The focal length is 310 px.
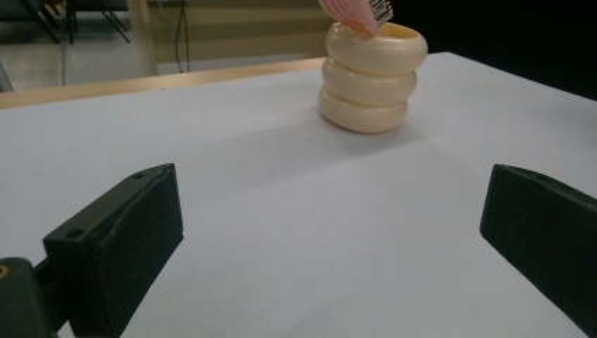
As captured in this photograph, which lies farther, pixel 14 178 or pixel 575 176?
pixel 575 176

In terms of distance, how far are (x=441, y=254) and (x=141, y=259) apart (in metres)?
0.20

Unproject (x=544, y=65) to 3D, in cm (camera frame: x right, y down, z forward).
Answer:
(83.8, -35.3, 103.2)

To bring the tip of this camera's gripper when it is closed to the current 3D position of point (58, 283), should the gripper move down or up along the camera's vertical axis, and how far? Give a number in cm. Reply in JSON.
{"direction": "down", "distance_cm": 1.9}

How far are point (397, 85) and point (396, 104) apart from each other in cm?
2.4

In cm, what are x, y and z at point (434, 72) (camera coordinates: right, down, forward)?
(23.9, -17.0, 53.4)

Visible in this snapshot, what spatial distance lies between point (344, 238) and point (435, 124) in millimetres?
232

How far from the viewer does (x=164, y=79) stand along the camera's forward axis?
45.6cm

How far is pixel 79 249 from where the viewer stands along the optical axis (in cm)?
5.5

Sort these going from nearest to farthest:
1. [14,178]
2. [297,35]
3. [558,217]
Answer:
1. [558,217]
2. [14,178]
3. [297,35]

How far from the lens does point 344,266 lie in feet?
0.64

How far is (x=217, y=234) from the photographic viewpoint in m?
0.21

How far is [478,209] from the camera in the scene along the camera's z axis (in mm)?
251

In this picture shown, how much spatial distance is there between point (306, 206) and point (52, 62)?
282.3 centimetres

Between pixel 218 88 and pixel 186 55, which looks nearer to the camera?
pixel 218 88

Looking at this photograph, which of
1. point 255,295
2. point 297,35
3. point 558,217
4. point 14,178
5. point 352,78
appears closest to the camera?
point 558,217

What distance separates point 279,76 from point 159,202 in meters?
0.40

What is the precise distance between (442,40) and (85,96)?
4.299ft

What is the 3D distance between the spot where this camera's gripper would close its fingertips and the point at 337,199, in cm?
13.8

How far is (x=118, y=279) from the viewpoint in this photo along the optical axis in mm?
63

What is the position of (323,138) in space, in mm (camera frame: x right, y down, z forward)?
(26, -32, 321)

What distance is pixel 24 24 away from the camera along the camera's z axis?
290.6cm

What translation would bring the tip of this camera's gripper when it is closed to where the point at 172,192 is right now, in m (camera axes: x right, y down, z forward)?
(-0.045, 0.005, -0.026)

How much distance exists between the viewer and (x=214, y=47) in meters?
1.52

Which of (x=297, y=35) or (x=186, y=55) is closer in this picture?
(x=186, y=55)

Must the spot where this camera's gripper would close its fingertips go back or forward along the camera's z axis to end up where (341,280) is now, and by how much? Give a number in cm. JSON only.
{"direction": "forward", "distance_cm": 7.4}

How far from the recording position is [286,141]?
0.31 metres
